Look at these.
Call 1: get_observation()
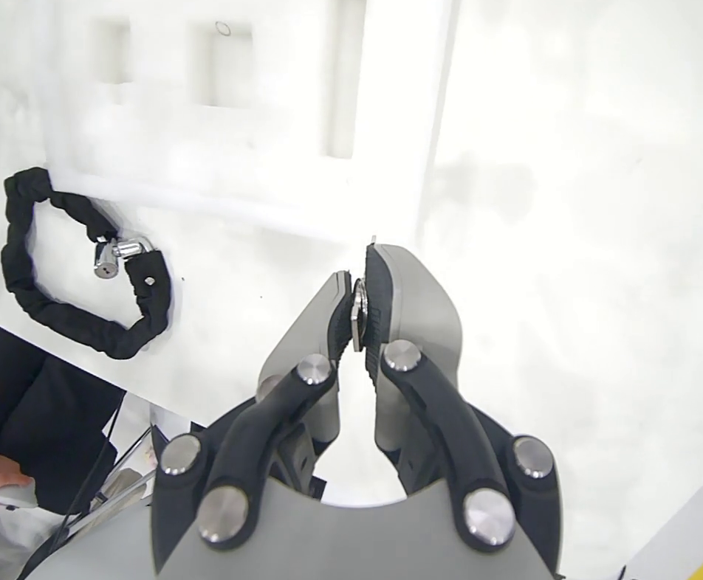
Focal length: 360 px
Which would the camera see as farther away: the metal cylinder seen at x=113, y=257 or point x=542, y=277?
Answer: The metal cylinder seen at x=113, y=257.
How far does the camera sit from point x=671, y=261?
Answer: Roughly 0.217 m.
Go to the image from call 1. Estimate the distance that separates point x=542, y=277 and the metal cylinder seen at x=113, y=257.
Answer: Roughly 0.357 m.
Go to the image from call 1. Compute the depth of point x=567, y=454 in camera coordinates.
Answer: Roughly 0.291 m.
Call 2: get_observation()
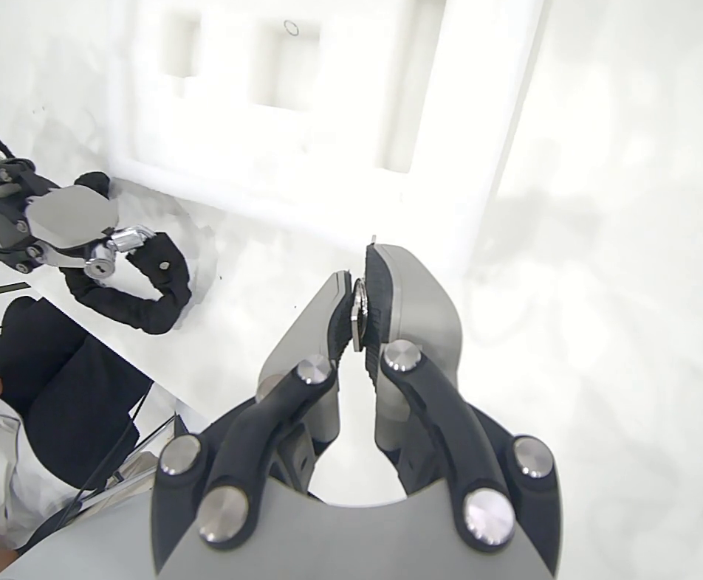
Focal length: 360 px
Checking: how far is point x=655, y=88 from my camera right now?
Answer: Roughly 0.167 m.
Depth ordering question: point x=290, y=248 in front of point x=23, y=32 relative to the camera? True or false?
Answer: True.
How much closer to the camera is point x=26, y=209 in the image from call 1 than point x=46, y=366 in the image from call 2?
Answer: 0.355 m.
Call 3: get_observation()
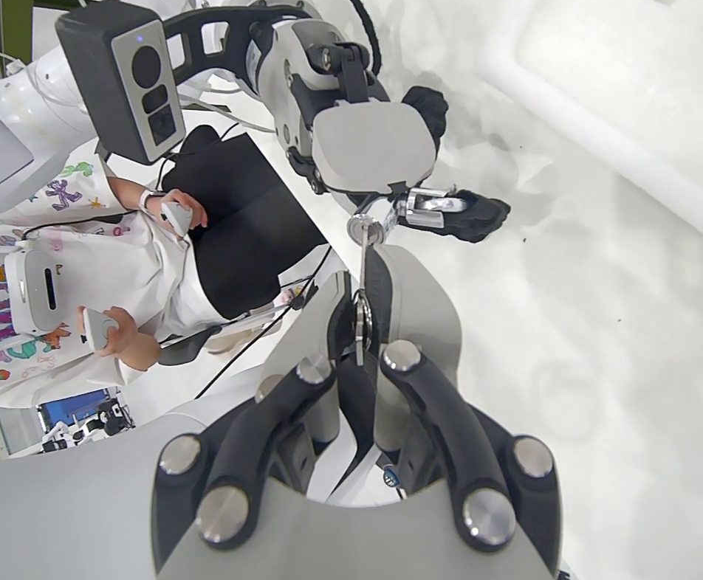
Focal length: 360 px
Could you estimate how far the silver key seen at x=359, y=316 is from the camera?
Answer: Roughly 0.117 m.
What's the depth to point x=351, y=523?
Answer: Roughly 0.062 m.
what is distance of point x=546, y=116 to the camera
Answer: Roughly 0.188 m.
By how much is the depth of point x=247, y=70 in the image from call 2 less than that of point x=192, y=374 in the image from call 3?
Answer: 2.635 m.
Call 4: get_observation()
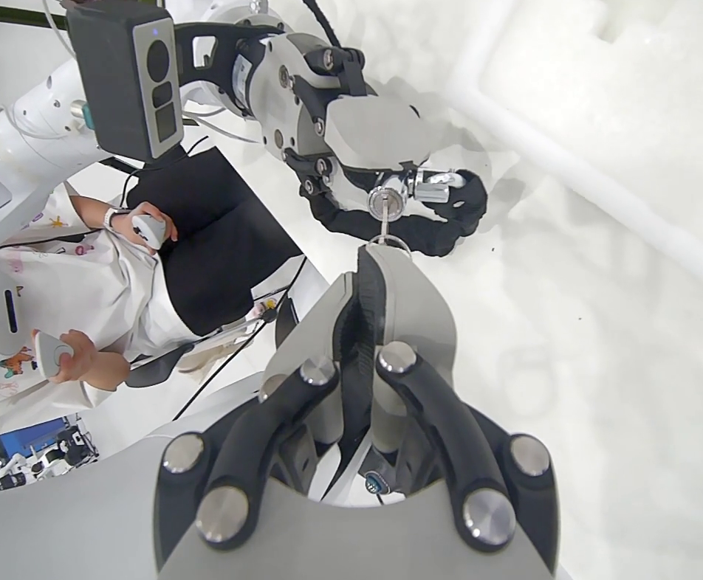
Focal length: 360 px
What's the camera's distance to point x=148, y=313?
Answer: Roughly 0.780 m.
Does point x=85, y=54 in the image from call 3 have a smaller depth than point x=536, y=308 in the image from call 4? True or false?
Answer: True.
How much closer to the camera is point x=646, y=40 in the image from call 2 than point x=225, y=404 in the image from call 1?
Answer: 0.226 m.
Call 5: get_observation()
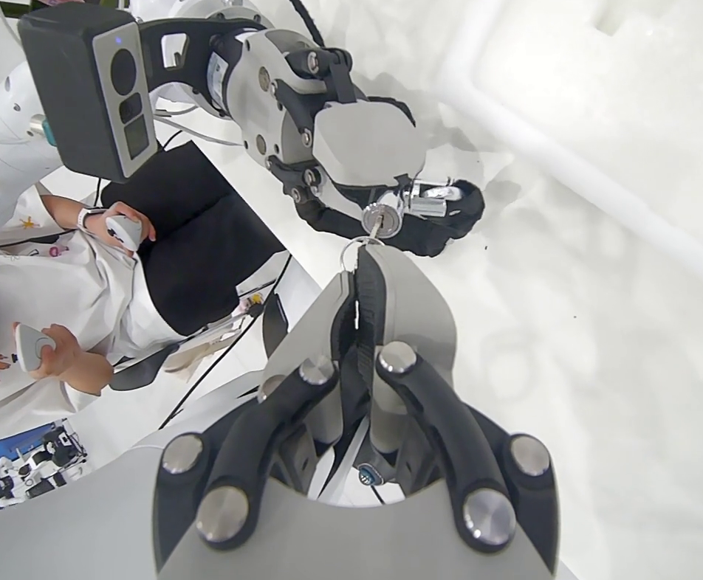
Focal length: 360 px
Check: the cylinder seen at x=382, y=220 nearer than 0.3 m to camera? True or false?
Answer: True.
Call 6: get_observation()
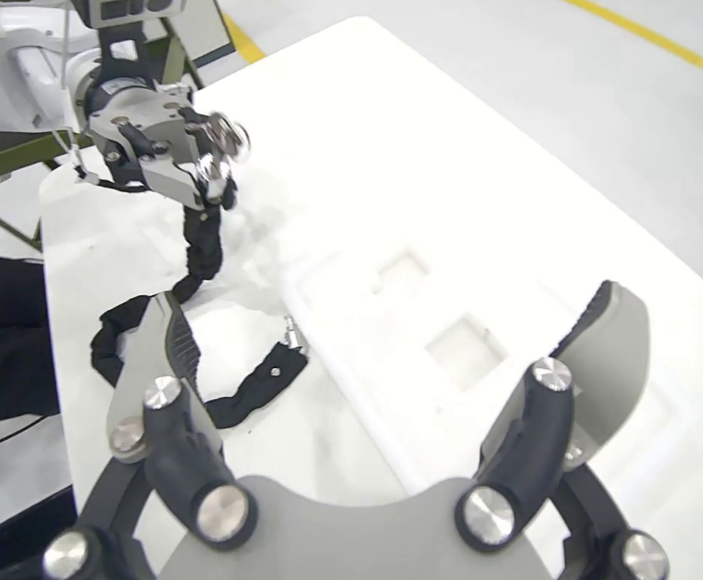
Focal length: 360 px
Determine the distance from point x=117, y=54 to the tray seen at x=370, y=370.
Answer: Roughly 0.319 m.
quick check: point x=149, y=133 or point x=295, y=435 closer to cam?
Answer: Point x=149, y=133.
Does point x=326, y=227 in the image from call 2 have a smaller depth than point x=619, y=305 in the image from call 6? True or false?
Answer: False.
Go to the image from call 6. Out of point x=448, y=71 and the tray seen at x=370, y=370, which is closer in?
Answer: The tray seen at x=370, y=370.
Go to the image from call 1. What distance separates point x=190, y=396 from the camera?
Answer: Roughly 0.398 m.
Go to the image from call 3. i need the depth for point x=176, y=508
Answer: Roughly 0.067 m.
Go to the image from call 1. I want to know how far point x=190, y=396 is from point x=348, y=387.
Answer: Roughly 0.187 m.
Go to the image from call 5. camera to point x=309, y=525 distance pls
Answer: Roughly 0.060 m.
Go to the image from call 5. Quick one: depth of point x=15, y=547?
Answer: Roughly 0.261 m.
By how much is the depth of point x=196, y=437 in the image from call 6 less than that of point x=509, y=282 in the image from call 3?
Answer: 0.205 m.
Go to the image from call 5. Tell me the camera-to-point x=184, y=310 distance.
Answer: Roughly 0.753 m.
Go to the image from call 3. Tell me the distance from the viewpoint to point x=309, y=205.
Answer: Roughly 0.427 m.
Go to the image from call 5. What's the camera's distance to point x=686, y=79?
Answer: Roughly 0.149 m.
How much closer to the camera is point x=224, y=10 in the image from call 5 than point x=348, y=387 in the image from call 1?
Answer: 0.130 m.
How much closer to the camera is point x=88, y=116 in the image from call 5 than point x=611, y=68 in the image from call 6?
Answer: 1.146 m.
